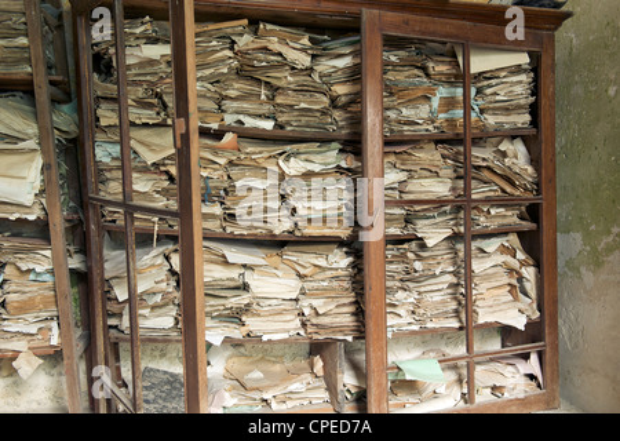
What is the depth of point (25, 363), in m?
1.755
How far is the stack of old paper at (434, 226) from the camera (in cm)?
192.1
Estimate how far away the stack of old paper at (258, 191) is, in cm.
183.4
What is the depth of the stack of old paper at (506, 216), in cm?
199.8
